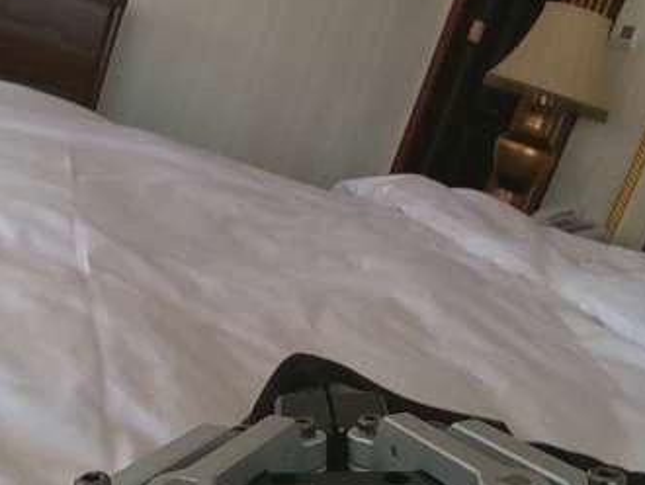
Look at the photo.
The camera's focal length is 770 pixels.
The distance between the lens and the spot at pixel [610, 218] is 263 centimeters.
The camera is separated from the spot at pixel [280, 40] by 362 centimeters.
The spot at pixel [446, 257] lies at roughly 130 centimeters from the camera.
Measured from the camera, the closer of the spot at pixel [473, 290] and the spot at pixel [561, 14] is the spot at pixel [473, 290].
